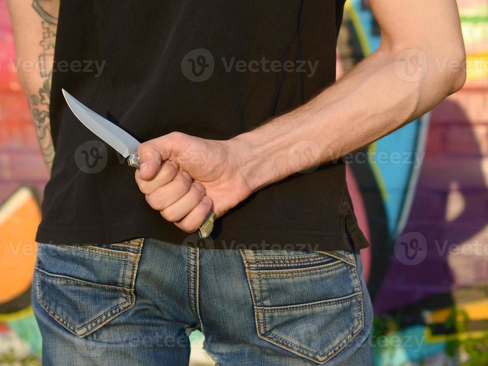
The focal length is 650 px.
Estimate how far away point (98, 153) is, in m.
0.806
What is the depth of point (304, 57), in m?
0.815
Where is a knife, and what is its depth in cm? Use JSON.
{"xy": [119, 144], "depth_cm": 72.9}
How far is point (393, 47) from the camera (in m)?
0.763
